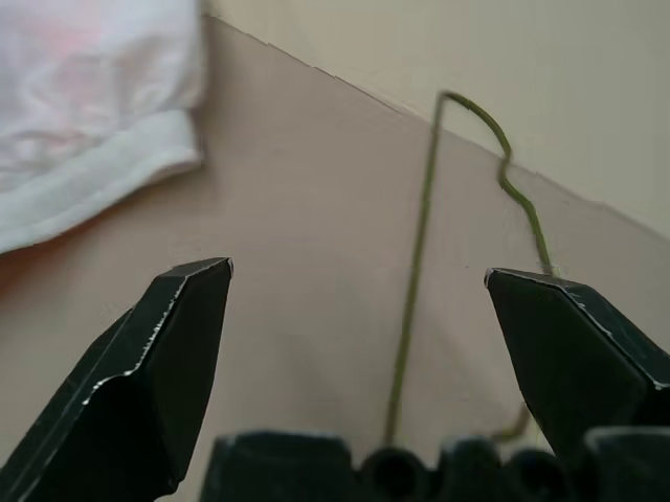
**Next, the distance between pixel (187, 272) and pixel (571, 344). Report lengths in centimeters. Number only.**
7.0

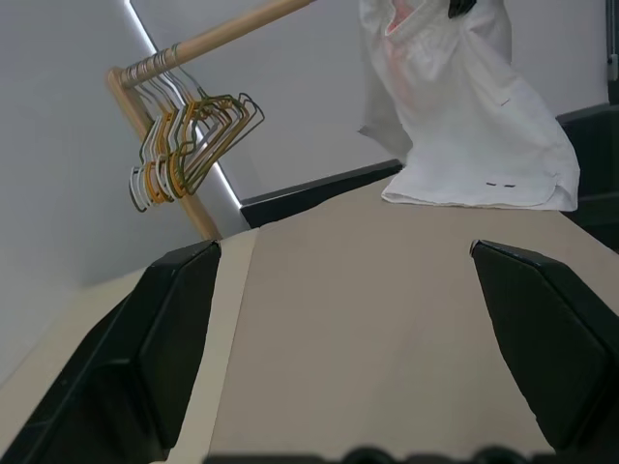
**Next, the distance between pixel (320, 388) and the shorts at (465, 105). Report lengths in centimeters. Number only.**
41.9

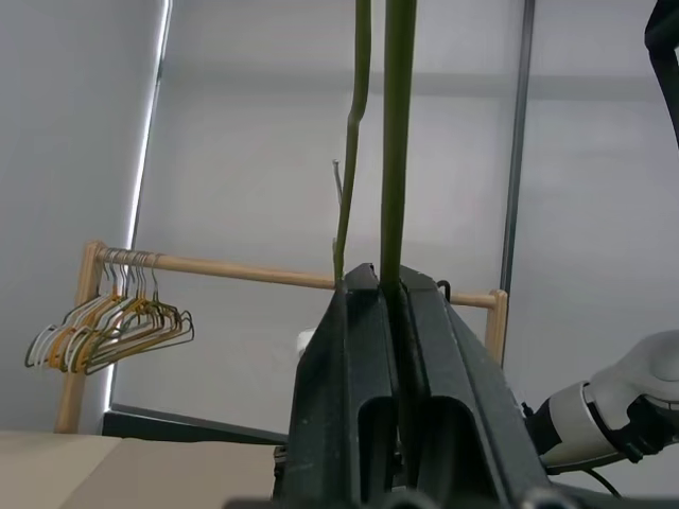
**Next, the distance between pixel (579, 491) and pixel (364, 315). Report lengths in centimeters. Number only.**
11.7

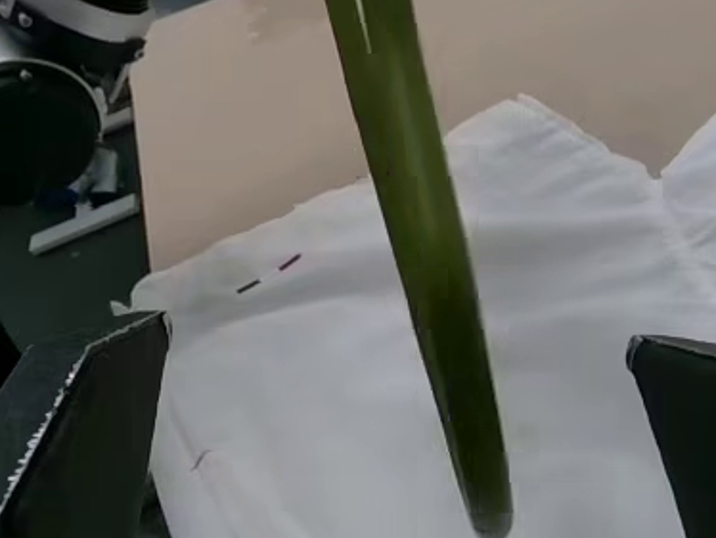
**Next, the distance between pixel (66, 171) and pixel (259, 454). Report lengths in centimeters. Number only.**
14.6

